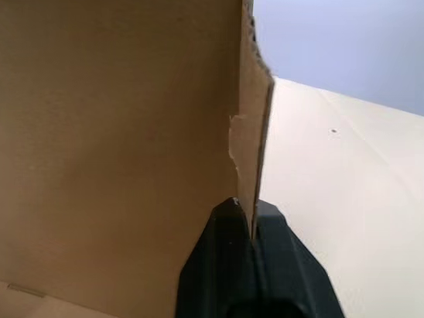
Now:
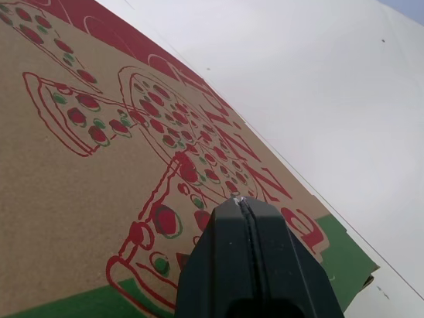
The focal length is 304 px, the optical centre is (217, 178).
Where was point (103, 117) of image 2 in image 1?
out of view
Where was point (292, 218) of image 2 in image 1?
out of view
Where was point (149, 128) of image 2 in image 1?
out of view
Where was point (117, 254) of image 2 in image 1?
moved
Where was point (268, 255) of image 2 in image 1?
on the gripper
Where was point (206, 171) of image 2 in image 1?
out of view
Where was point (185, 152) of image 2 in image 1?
out of view
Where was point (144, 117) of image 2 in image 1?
out of view
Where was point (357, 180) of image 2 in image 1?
out of view
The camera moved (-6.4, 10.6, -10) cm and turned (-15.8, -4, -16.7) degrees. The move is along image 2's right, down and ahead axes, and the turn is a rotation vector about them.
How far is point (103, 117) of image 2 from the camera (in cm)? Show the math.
Same point in image 1: out of view, so can't triangulate
Depth ~ 11.1 cm
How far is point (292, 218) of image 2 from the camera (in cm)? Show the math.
Same point in image 1: out of view, so can't triangulate
Depth ~ 17.4 cm
